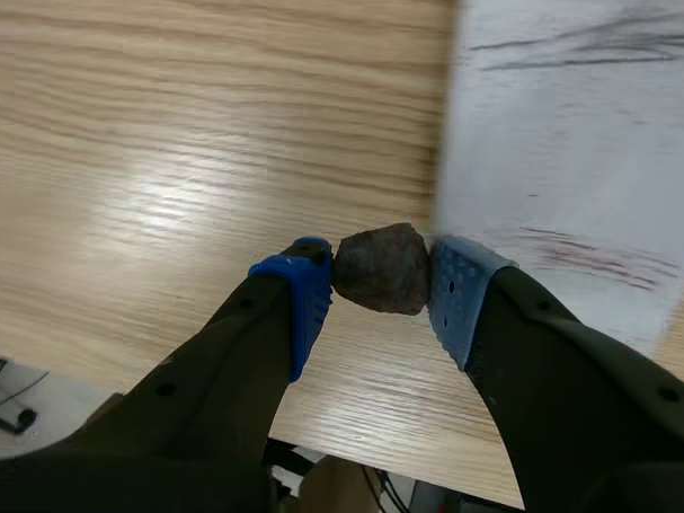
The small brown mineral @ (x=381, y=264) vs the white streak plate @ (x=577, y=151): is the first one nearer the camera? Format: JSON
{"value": false}
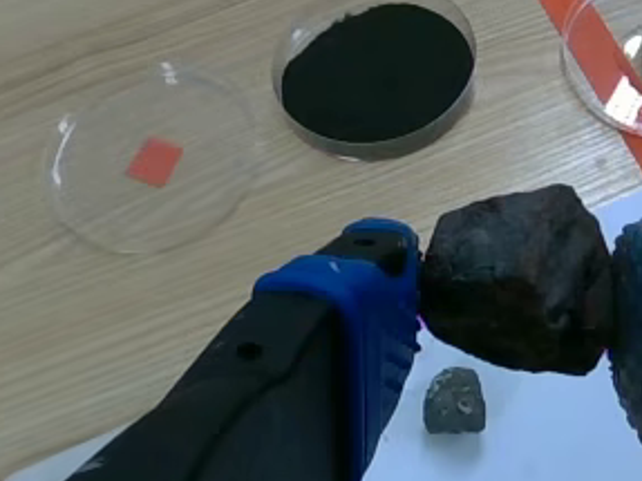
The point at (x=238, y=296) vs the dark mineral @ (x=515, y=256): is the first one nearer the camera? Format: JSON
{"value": false}
